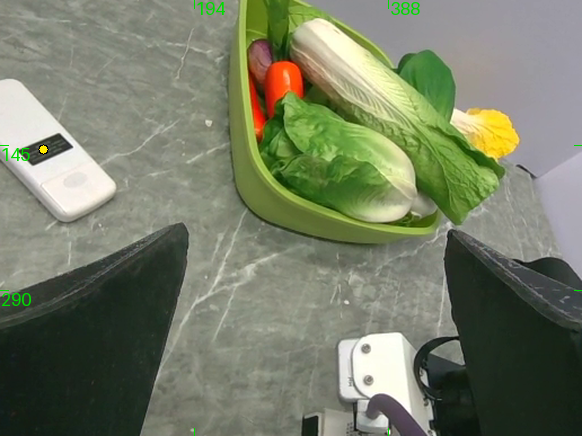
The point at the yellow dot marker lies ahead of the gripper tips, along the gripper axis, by 16.7 cm.
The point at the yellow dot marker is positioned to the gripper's left.
